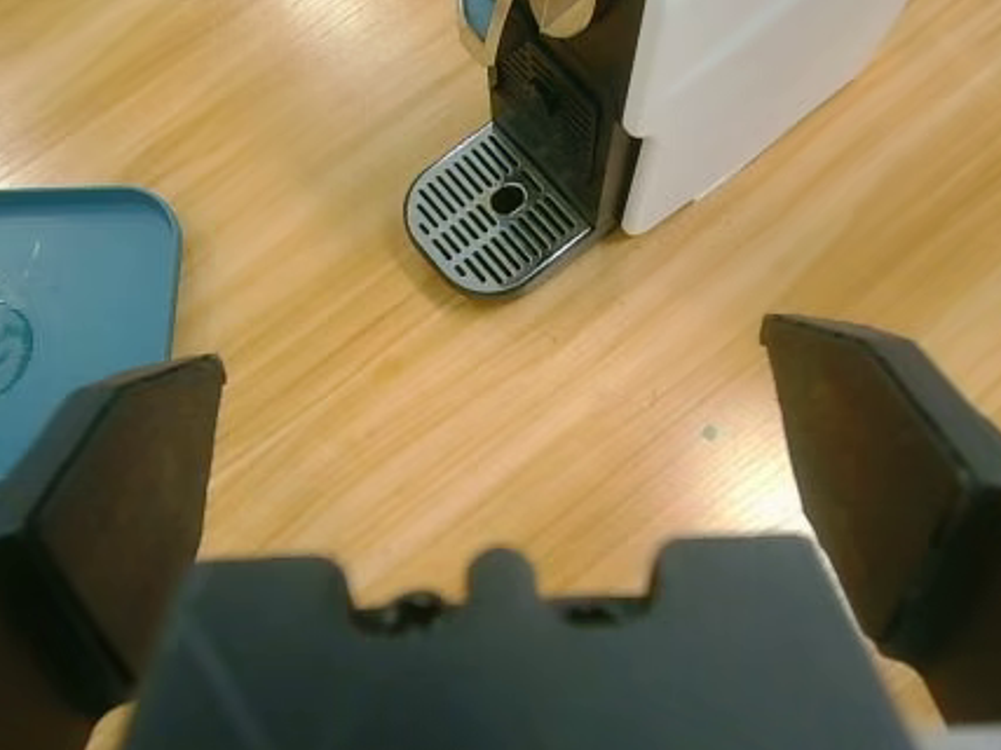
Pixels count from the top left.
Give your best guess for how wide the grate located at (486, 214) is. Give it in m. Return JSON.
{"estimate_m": 0.073}
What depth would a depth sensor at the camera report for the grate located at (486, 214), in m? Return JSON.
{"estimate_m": 0.360}
